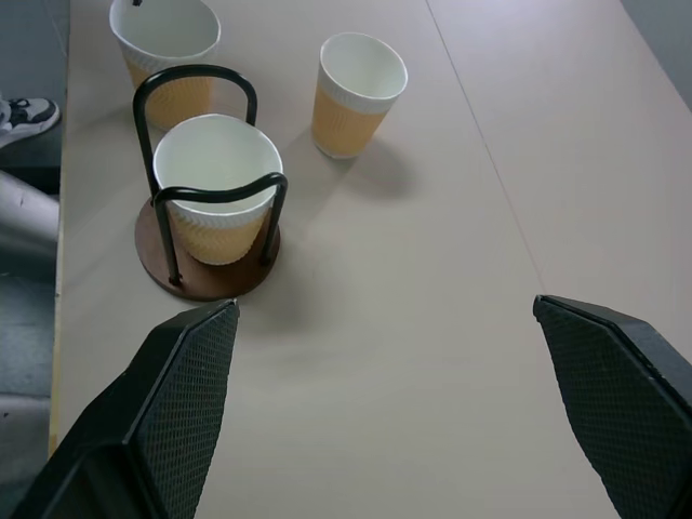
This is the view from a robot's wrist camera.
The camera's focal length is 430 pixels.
Please tell me the depth of the holder at (211,271) as seen from the camera. (in cm)
About 31.1cm
Please tell me the depth of pixel (75,390) as seen from the camera. (in cm)
About 26.5cm
Please tell me the depth of pixel (183,478) as seen from the camera. (in cm)
About 7.0cm
Please tell me the depth of pixel (530,283) as seen from the camera. (in cm)
About 40.7cm
Please tell me the depth of pixel (188,47) as seen from the camera. (in cm)
About 33.8cm
